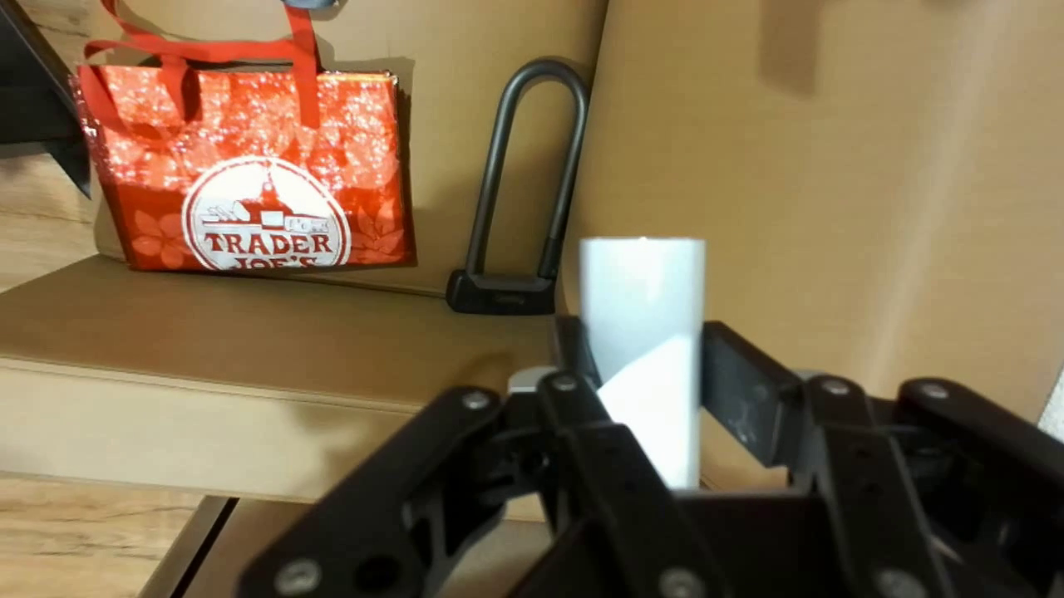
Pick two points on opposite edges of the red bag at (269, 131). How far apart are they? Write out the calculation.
True span: about 29.0 cm
Endpoints: (87, 137), (396, 128)
Span in the image = sqrt((396 - 87)^2 + (137 - 128)^2) = 309 px
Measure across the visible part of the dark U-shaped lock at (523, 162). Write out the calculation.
True span: about 28.2 cm
Endpoints: (498, 314), (540, 60)
Span in the image = sqrt((540 - 498)^2 + (314 - 60)^2) = 257 px
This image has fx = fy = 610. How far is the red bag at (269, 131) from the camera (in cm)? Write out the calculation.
Distance = focal length * true span / span in the image = 610 * 29.0 / 309 = 57.2 cm
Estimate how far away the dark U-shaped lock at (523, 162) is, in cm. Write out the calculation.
Distance = focal length * true span / span in the image = 610 * 28.2 / 257 = 66.9 cm
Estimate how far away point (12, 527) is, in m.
1.231
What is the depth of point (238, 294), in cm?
63.8
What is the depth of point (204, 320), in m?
0.560
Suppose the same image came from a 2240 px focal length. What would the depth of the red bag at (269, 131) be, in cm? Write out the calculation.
Distance = focal length * true span / span in the image = 2240 * 29.0 / 309 = 210.2 cm
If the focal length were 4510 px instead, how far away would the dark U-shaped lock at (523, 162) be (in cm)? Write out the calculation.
Distance = focal length * true span / span in the image = 4510 * 28.2 / 257 = 494.9 cm
